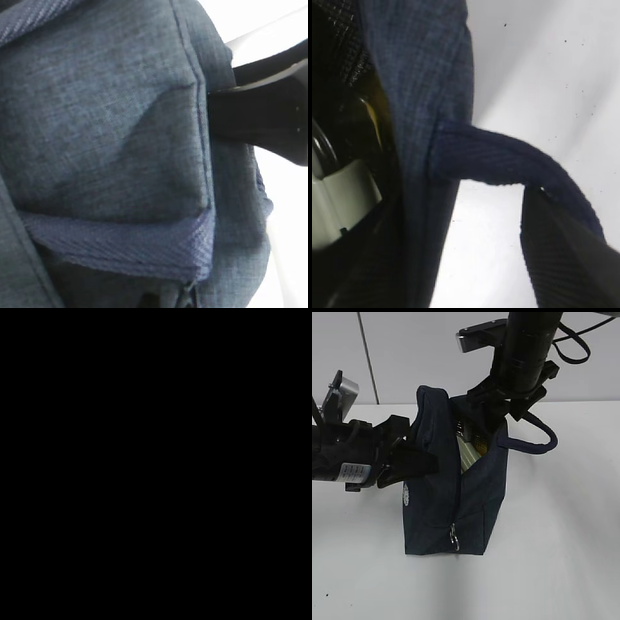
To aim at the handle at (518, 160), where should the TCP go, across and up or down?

2 centimeters right; 3 centimeters up

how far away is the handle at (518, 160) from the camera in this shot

~10 centimeters

